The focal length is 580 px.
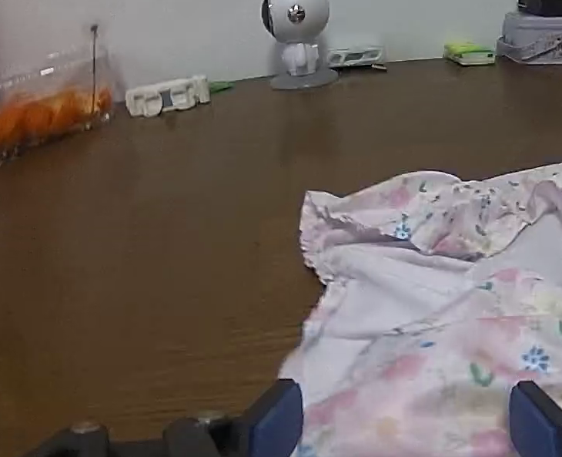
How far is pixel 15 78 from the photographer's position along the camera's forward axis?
0.720 meters

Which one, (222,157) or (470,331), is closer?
(470,331)

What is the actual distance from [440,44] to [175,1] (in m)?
0.364

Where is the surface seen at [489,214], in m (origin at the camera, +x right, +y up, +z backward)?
(0.116, 0.008, -0.304)

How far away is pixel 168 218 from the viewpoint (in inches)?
15.79

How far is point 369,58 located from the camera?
0.702 meters

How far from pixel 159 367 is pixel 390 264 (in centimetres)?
12.2

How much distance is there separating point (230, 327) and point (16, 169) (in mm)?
418

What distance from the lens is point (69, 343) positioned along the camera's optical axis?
29.0cm

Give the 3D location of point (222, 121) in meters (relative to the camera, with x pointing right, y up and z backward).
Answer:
(-0.064, 0.112, -0.595)

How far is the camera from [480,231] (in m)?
0.293

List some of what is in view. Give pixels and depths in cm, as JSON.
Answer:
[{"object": "worktop", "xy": [101, 278], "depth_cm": 34.4}]

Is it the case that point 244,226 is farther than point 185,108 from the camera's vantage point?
No

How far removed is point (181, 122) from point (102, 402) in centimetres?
41.5

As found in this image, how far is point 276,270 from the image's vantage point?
31.9 cm

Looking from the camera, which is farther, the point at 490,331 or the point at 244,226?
the point at 244,226

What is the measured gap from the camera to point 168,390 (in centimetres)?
24.6

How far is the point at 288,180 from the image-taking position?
0.429m
